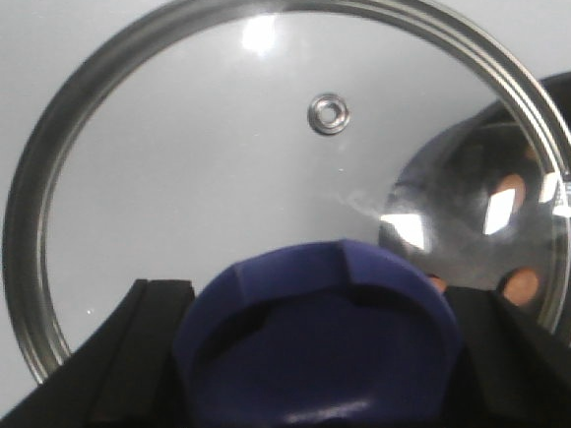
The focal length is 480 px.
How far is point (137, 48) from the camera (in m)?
0.144
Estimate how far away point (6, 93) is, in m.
0.282
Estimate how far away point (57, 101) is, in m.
0.145
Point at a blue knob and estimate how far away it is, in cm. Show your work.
Location: (318, 350)
Edges: (174, 353), (458, 353)
Size in pixels = 458 − 174 = 284 px
True size ≈ 5.2 cm
Distance from the camera = focal length × true size / size in pixels = 480 × 5.2 / 284 = 8.8 cm
